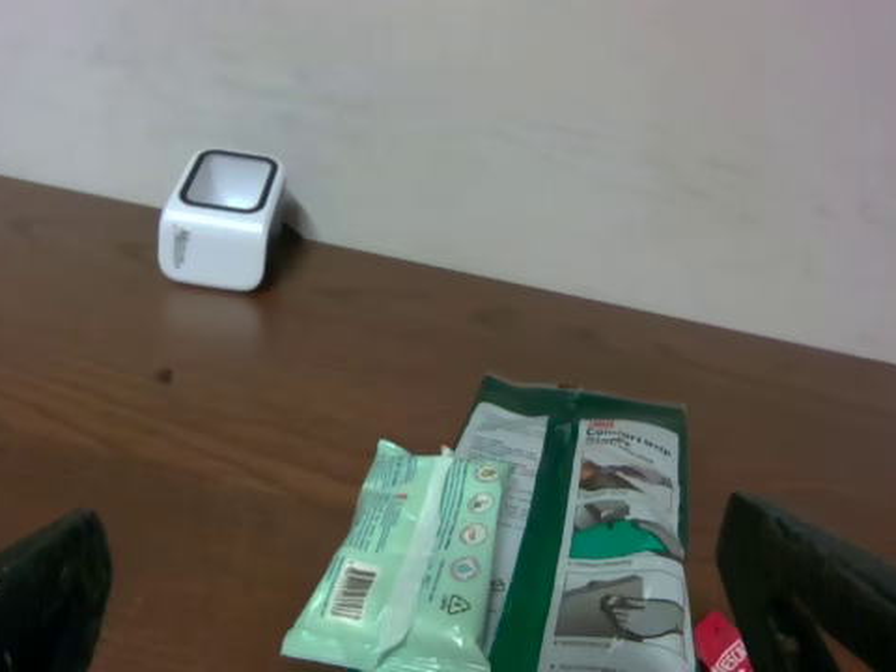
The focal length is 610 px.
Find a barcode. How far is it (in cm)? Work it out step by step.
Location: (359, 575)
Endpoints: (345, 616), (362, 566)
Span in pixels = √((362 − 345)² + (616 − 566)²) = 53 px
Physical span ≈ 2.1 cm
Distance from the camera = focal length × physical span ÷ span in pixels = 610 × 2.1 ÷ 53 = 24.2 cm
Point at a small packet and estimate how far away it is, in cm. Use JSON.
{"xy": [392, 618], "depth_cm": 24.5}
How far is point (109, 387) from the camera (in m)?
0.384
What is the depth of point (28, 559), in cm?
7.6
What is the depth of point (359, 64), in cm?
54.4
